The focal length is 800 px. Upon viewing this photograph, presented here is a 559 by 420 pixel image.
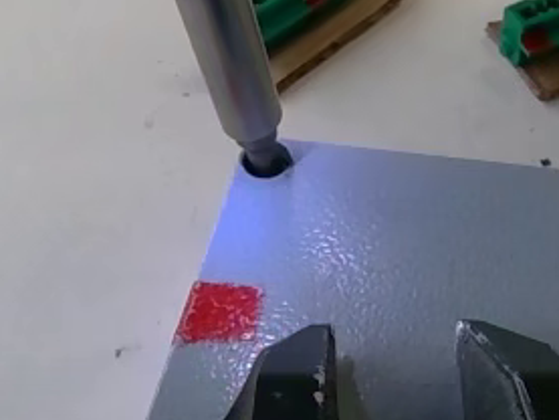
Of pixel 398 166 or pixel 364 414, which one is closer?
pixel 364 414

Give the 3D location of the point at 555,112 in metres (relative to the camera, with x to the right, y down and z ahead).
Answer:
(0.069, -0.024, 0.197)

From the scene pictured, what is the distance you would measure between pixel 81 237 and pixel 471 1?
4.88 inches

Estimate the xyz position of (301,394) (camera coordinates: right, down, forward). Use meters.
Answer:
(0.002, 0.019, 0.079)

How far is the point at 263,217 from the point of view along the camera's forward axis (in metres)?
0.120

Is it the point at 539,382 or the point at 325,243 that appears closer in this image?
the point at 539,382

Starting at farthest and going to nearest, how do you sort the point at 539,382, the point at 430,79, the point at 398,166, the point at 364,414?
1. the point at 430,79
2. the point at 398,166
3. the point at 364,414
4. the point at 539,382

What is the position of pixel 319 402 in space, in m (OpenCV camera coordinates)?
(0.004, 0.019, 0.077)

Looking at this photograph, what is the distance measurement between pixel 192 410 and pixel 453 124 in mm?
120

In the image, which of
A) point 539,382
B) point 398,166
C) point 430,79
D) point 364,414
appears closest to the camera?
point 539,382

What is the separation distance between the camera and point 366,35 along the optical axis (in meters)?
0.223

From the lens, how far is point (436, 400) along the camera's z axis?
0.099 meters

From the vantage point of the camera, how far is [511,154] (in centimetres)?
19.2

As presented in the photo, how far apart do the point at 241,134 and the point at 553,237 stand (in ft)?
0.154

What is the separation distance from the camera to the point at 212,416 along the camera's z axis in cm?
10.2

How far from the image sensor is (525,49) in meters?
0.194

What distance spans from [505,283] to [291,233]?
0.032 m

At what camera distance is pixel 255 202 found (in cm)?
12.2

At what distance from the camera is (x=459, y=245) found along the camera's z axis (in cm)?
11.2

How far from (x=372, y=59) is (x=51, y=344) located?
11.0cm

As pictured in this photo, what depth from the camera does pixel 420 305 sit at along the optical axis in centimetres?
10.7

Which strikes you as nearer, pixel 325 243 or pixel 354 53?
pixel 325 243

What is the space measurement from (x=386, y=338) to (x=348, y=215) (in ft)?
0.069
